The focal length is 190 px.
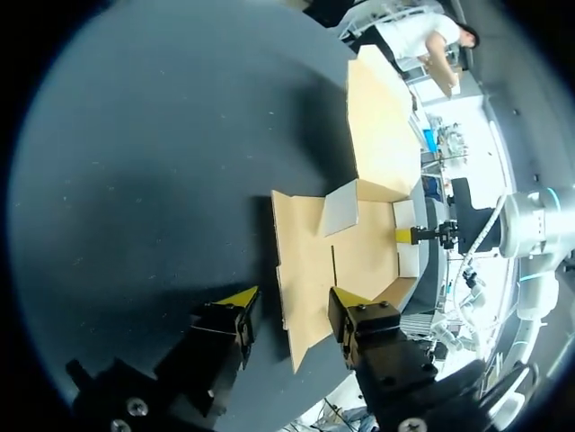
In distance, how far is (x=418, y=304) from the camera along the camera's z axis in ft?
3.269

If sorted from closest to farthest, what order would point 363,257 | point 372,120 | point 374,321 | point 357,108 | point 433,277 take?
point 374,321 → point 357,108 → point 372,120 → point 363,257 → point 433,277

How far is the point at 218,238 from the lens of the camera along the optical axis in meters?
0.109

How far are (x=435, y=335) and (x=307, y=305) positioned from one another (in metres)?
1.991

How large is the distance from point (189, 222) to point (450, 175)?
474.3 centimetres

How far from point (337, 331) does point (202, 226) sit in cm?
10.0

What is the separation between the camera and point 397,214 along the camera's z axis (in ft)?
1.015

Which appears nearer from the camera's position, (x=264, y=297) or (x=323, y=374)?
(x=264, y=297)

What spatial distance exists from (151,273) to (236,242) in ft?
0.192

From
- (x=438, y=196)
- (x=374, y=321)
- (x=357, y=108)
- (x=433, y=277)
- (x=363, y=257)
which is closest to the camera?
(x=374, y=321)

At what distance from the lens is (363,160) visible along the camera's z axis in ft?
0.535

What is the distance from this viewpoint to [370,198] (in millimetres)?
235

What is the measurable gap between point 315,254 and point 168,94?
0.177 metres

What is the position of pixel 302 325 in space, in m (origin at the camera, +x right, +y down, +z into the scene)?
(0.005, 0.084, 0.140)

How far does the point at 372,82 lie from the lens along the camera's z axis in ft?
0.518

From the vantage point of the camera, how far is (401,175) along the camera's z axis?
0.793 ft

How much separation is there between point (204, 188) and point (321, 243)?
11.0 cm

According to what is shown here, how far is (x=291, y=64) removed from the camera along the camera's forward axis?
0.174 meters

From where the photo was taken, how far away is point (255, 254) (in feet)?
0.413

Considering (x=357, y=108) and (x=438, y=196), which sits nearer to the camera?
(x=357, y=108)

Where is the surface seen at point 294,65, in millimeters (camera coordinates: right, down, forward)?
(-3, -197, 176)

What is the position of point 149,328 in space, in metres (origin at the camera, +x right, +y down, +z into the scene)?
(-0.084, 0.061, 0.070)

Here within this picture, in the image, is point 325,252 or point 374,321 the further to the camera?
point 325,252
